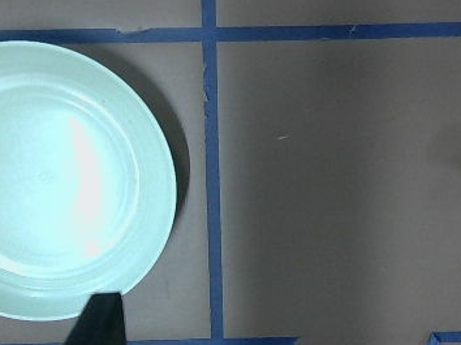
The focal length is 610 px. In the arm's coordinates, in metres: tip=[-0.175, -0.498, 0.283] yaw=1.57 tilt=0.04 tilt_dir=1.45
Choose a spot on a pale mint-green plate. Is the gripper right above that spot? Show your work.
Pale mint-green plate: pixel (30, 177)
Where the gripper would land: (269, 129)
Error right in the picture: about -0.173 m
Error up in the picture: about -0.031 m
Picture right, in the arm's axes = (cos(yaw), sin(yaw)) = (cos(1.57), sin(1.57)) = (0.001, 1.000)
Picture up, in the arm's axes = (-sin(yaw), cos(yaw)) = (-1.000, 0.001)
Move = error right * picture right + error up * picture up = -0.173 * (0.001, 1.000) + (-0.031) * (-1.000, 0.001) = (0.031, -0.173) m
New position = tip + move = (-0.175, -0.498) + (0.031, -0.173) = (-0.144, -0.671) m
Distance to move = sqrt(0.031^2 + (-0.173)^2) = 0.176 m
Lined up (within 0.02 m)? 0.176 >= 0.02, so no
